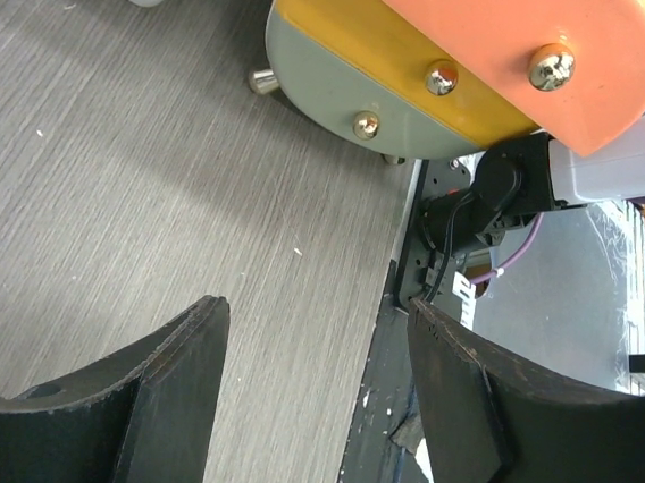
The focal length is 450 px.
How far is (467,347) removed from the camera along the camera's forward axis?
0.098 metres

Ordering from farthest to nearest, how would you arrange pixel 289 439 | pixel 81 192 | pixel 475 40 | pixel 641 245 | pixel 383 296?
pixel 641 245 → pixel 383 296 → pixel 289 439 → pixel 81 192 → pixel 475 40

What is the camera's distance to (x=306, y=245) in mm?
373

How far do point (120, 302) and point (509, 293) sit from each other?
434 mm

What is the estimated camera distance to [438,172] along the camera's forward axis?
488mm

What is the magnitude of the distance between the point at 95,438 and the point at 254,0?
16.47 inches

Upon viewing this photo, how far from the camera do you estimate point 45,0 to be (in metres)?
0.295

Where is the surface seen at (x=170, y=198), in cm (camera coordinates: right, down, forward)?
(-10.6, -3.0, 31.4)

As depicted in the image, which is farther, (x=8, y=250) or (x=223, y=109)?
(x=223, y=109)

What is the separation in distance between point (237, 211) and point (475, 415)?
28.1 cm

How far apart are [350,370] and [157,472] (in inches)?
11.69

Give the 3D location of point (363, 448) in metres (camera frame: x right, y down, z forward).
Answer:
(0.034, 0.170, 0.360)

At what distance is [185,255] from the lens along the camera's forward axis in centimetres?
31.1

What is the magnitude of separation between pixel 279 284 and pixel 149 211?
0.110 m

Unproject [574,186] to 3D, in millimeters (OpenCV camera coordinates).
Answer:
(185, -40, 324)

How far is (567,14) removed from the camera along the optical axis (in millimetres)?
210

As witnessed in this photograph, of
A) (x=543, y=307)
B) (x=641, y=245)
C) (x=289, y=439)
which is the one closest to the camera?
(x=289, y=439)

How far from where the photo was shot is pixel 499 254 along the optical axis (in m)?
0.535

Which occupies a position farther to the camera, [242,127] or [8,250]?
[242,127]

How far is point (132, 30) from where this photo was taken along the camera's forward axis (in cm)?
32.6

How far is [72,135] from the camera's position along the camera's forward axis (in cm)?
28.5

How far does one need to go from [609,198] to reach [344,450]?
0.906 ft

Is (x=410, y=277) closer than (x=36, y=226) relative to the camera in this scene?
No
